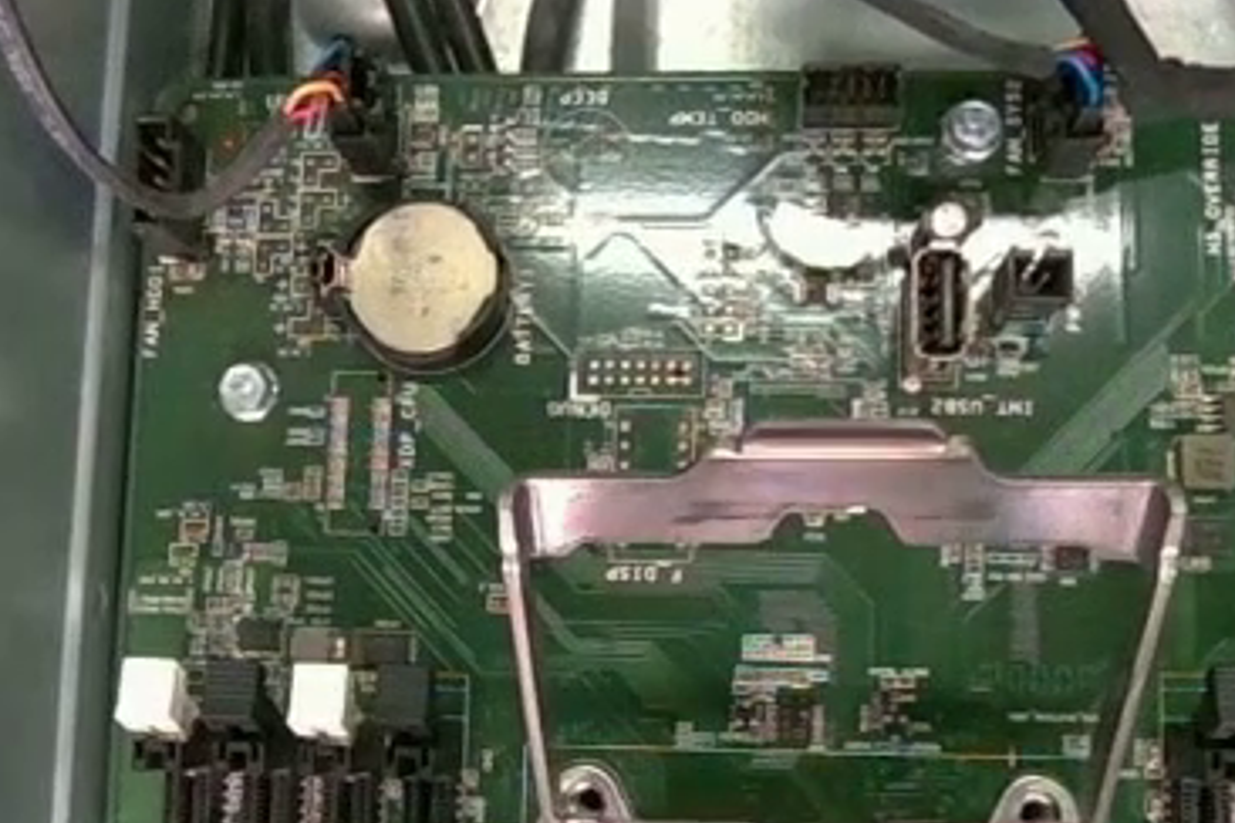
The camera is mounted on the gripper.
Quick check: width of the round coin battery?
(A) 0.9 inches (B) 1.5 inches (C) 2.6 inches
A
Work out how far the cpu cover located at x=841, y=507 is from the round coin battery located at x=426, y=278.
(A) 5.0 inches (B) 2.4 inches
B
